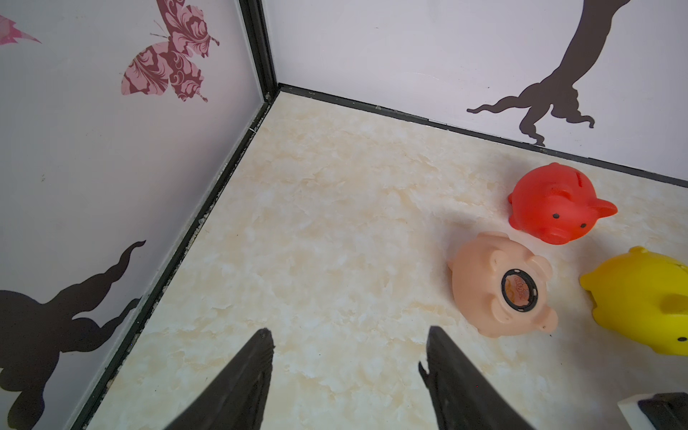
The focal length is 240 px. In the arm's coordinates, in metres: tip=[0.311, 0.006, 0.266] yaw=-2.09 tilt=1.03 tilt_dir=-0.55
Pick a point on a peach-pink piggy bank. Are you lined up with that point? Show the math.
Peach-pink piggy bank: pixel (500, 275)
Where the gripper would land if lowered straight down: (334, 359)
Offset right in the image ≈ 0.188 m
Offset up in the image ≈ 0.076 m
Image right, in the arm's axes = (cos(yaw), sin(yaw)) = (cos(-2.09), sin(-2.09)) = (-0.496, -0.868)
Image up, in the arm's axes = (-sin(yaw), cos(yaw)) = (0.868, -0.496)
Move = offset right × image right + offset up × image up = 0.188 × (-0.496, -0.868) + 0.076 × (0.868, -0.496) = (-0.027, -0.201) m
Goal = tip + move = (0.311, 0.006) + (-0.027, -0.201) = (0.284, -0.195) m
Distance to move = √((-0.027)² + (-0.201)²) = 0.203 m
Lined up (within 0.02 m)? 0.203 ≥ 0.02, so no
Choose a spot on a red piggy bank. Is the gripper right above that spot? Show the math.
Red piggy bank: pixel (557, 206)
Where the gripper would land if lowered straight down: (334, 359)
Offset right in the image ≈ 0.313 m
Offset up in the image ≈ 0.173 m
Image right, in the arm's axes = (cos(yaw), sin(yaw)) = (cos(-2.09), sin(-2.09)) = (-0.496, -0.868)
Image up, in the arm's axes = (-sin(yaw), cos(yaw)) = (0.868, -0.496)
Move = offset right × image right + offset up × image up = 0.313 × (-0.496, -0.868) + 0.173 × (0.868, -0.496) = (-0.005, -0.357) m
Goal = tip + move = (0.311, 0.006) + (-0.005, -0.357) = (0.306, -0.351) m
Distance to move = √((-0.005)² + (-0.357)²) = 0.357 m
Lined up (within 0.02 m)? 0.357 ≥ 0.02, so no
